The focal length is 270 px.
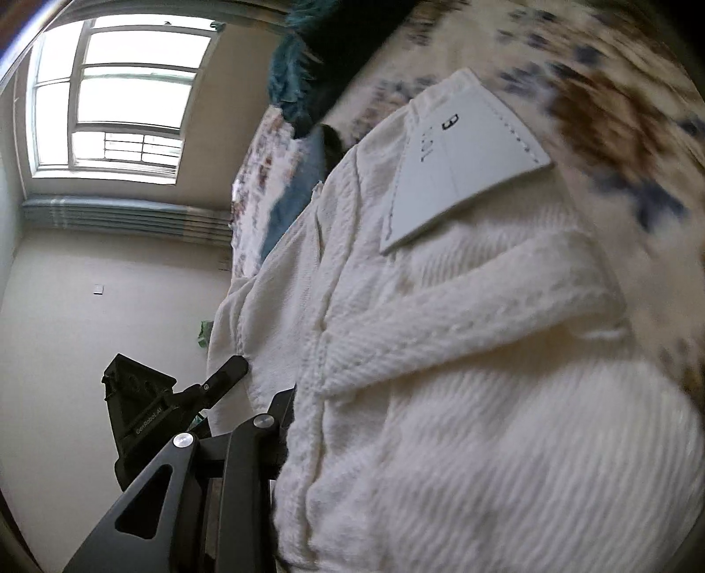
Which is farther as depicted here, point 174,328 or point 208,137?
point 174,328

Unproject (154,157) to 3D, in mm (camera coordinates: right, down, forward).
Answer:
(-1615, -1177, 1582)

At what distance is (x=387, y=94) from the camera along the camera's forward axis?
1.251 ft

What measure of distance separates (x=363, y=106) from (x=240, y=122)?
1.444 m

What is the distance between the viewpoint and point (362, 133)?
0.433 m

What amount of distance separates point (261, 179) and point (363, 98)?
0.655 m

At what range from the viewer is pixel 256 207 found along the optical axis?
984 millimetres

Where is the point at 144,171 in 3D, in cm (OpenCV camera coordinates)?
(-175.2, -110.0, 163.3)

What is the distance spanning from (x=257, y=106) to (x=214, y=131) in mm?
342

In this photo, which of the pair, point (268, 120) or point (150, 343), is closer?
point (268, 120)

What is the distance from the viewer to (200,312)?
2130mm

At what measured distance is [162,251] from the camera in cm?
205.2

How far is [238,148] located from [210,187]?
43.8 centimetres

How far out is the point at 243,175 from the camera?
1413 millimetres

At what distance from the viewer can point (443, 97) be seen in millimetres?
102

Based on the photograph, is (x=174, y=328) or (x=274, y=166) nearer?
(x=274, y=166)

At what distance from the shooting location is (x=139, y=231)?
1.762 m
